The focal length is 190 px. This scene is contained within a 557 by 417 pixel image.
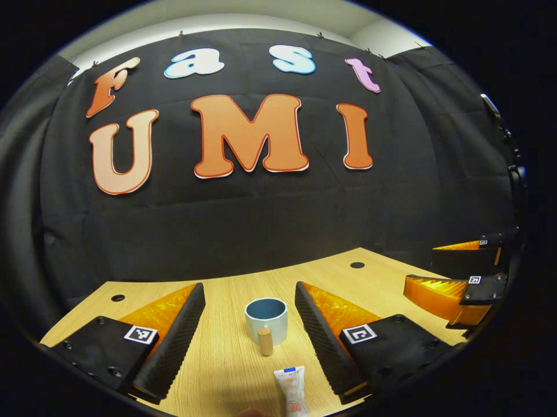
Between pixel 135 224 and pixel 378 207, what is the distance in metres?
1.047

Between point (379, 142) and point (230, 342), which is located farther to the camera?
point (379, 142)

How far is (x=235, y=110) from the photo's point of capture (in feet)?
1.957

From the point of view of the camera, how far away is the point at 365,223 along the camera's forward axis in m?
0.797

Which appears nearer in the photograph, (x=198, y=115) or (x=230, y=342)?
(x=230, y=342)

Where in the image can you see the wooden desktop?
(227, 370)

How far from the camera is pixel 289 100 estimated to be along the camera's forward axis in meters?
0.650

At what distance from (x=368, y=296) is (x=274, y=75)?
99.1 centimetres

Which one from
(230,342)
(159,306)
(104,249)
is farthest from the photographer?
(104,249)

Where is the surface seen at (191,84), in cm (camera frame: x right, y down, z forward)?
(-32.6, -58.8, 53.9)

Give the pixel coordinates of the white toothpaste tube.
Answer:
(292,391)

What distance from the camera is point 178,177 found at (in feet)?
1.860

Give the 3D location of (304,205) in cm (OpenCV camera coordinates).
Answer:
(10.0, -1.1, 70.7)

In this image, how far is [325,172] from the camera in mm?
718

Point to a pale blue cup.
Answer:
(266, 315)

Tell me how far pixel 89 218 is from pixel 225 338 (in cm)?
74.2

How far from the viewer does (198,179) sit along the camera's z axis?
58.7 centimetres

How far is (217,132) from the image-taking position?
1.929 ft

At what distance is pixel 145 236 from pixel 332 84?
3.722ft

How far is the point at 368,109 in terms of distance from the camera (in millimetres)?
768
